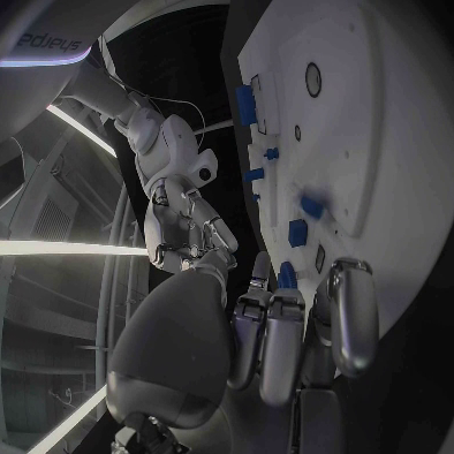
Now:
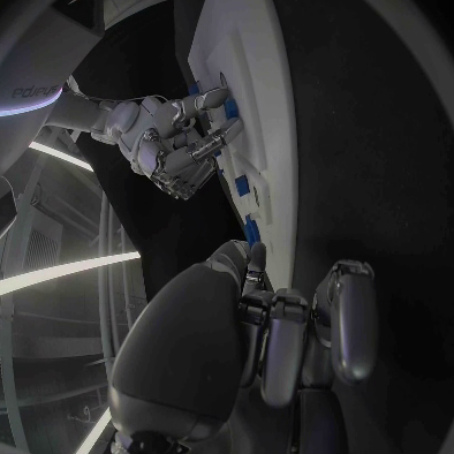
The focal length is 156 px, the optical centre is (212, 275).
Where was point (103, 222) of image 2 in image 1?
[118, 211]
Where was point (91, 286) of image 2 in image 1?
[96, 271]
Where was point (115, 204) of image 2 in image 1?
[133, 197]
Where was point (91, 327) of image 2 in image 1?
[88, 311]
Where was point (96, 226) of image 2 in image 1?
[111, 213]
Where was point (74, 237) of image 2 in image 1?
[87, 218]
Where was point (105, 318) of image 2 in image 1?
[104, 307]
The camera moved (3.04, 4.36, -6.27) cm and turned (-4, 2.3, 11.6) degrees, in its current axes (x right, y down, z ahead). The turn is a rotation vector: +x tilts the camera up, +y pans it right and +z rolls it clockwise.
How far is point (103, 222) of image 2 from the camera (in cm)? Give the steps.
Match in image 1: (118, 211)
Lens distortion: too large to triangulate
Estimated depth ≈ 229.2 cm
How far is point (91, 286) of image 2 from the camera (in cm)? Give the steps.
Match in image 1: (96, 271)
Lens distortion: too large to triangulate
Estimated depth ≈ 227.7 cm
